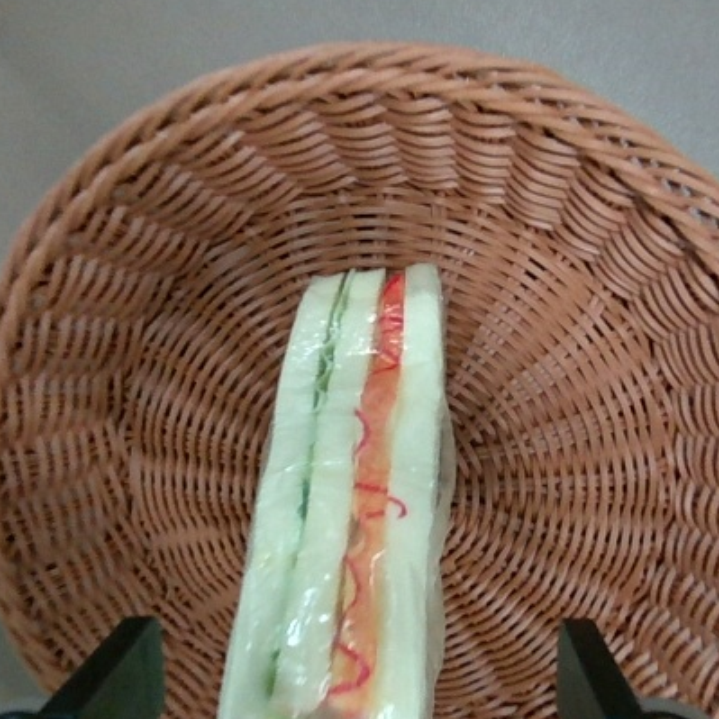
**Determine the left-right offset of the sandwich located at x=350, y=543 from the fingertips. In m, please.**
left by 0.006

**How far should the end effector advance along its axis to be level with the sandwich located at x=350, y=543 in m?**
0.025

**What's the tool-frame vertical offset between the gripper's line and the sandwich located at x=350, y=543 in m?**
up by 0.012

